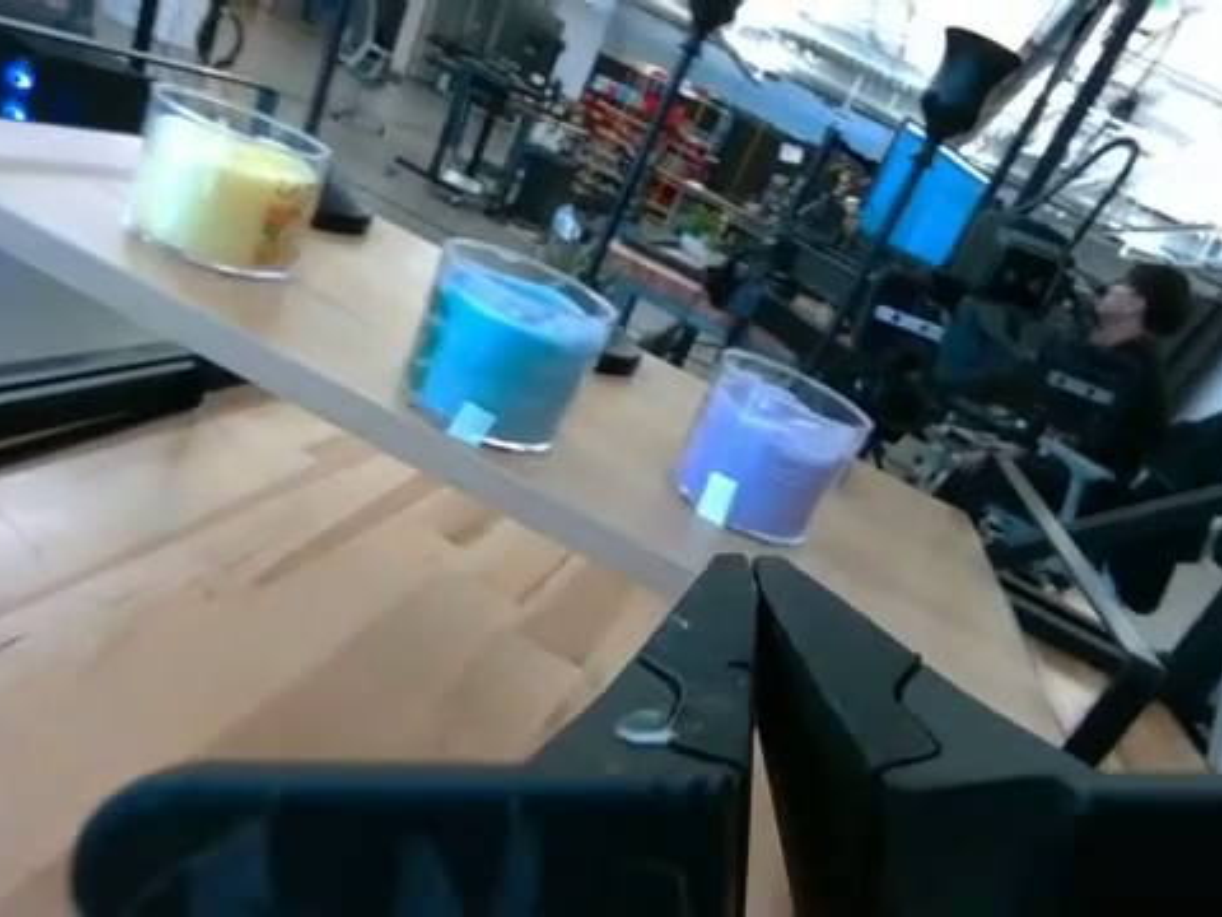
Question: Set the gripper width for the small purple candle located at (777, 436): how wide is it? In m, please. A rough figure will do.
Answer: ~0.05 meters

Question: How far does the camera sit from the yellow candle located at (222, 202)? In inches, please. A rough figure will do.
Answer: ~10 inches

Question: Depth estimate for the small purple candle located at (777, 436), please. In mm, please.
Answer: ~250 millimeters

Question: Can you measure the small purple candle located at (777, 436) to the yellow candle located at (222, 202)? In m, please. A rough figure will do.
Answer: ~0.19 meters

